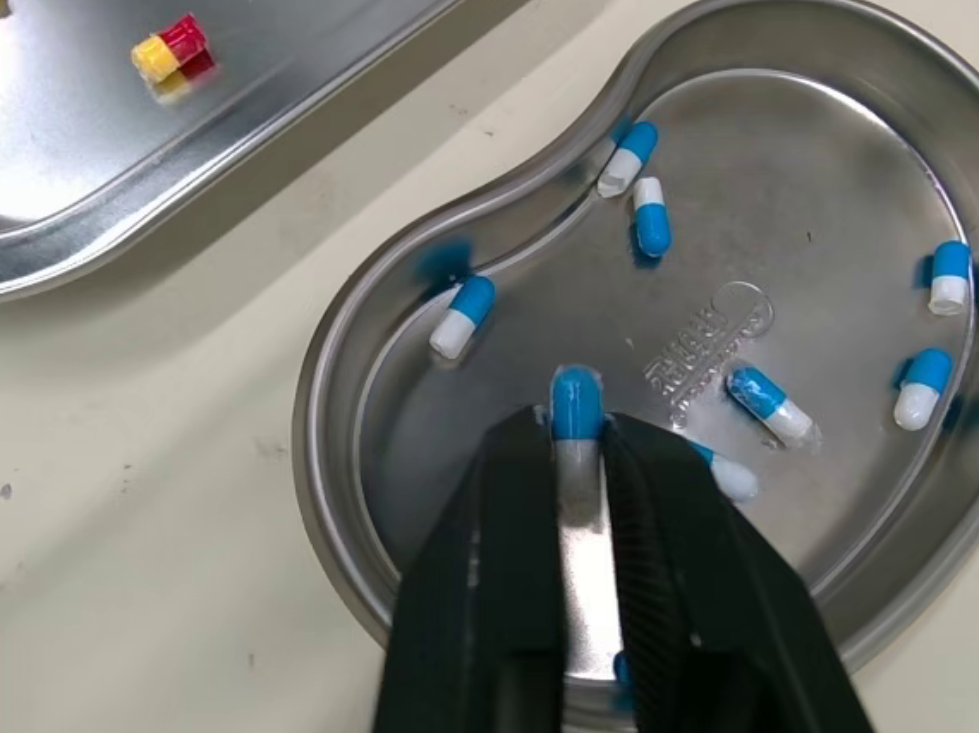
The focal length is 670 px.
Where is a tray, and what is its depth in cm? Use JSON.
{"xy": [833, 146], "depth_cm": 16.9}
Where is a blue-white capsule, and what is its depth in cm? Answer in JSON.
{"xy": [631, 157], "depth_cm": 15.7}
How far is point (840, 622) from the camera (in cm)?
11.9
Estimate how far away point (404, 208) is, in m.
0.155
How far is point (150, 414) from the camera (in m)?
0.136
